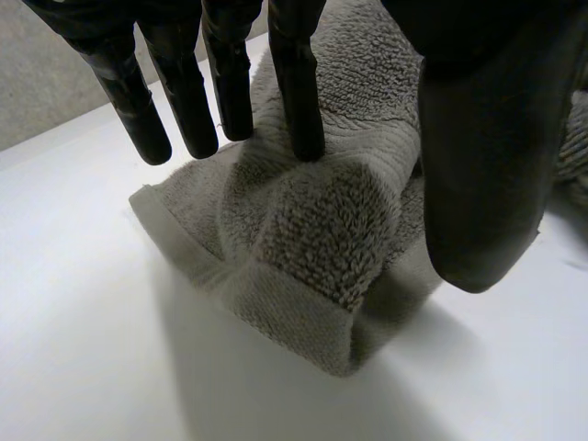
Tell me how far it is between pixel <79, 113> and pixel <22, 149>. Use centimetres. 11.0 centimetres
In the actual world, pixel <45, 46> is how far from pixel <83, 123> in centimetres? 13.2 centimetres
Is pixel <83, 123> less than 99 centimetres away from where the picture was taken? yes
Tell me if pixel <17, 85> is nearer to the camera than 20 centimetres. no
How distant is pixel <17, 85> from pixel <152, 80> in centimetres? 20.1 centimetres
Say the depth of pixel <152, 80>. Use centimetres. 64.3 centimetres
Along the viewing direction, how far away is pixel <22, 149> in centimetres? 55.5 centimetres
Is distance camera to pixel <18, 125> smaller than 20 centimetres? no
